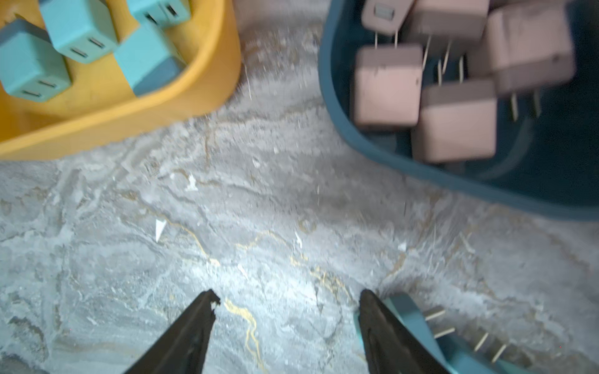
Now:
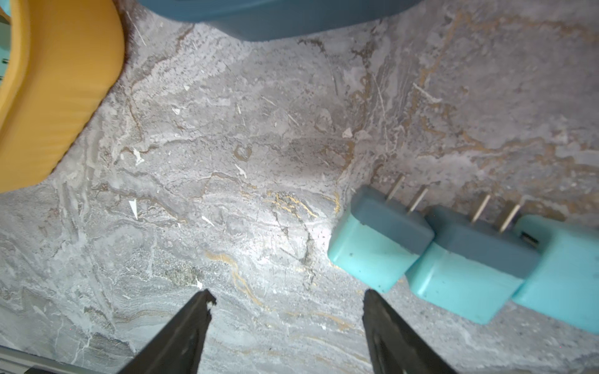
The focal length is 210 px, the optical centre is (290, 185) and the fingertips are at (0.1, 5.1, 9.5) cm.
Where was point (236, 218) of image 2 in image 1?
[275, 279]
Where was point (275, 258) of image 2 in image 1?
[300, 329]
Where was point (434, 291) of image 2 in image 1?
out of view
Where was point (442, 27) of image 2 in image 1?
[487, 205]
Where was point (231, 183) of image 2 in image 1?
[284, 247]
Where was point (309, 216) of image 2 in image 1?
[347, 301]
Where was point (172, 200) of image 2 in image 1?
[212, 239]
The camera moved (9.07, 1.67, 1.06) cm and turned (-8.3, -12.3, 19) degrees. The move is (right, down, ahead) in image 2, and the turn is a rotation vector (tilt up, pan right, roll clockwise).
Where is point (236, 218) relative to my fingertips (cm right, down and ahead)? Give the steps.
Match in image 1: (275, 279)
Lens distortion: small
With the camera's turn undone = (275, 279) rotated by (8.3, 12.3, -19) degrees = (345, 239)
Shift in x = 345 - 236 = 109 px
Pixels from centre = 345 - 290 = 55 px
Depth = (focal length × move right - pixels from centre × move ahead) / shift = (210 × 9.07 - 55 × 1.06) / 109 = (1904.7 - 58.3) / 109 = 1846.4 / 109 = 16.9 cm
Right of the camera ≈ -4.4 cm
Down from the camera ≈ 2.5 cm
Offset = (right, down, depth) - fingertips = (-4.4, 2.5, 16.9) - (0.1, 5.1, 9.5) = (-4.5, -2.6, 7.4) cm
Between the fingers? no
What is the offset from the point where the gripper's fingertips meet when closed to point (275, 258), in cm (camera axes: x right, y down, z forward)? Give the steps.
Match in image 1: (300, 329)
Lens distortion: small
With the camera's turn undone = (300, 329) rotated by (8.3, 12.3, -19) degrees = (384, 277)
Shift in x = 384 - 275 = 109 px
Pixels from centre = 384 - 290 = 94 px
Depth = (focal length × move right - pixels from centre × move ahead) / shift = (210 × 9.07 - 94 × 1.06) / 109 = (1904.7 - 99.64) / 109 = 1805.06 / 109 = 16.6 cm
Right of the camera ≈ -1.1 cm
Down from the camera ≈ 5.4 cm
Offset = (right, down, depth) - fingertips = (-1.1, 5.4, 16.6) - (0.1, 5.1, 9.5) = (-1.2, 0.3, 7.1) cm
Between the fingers? no
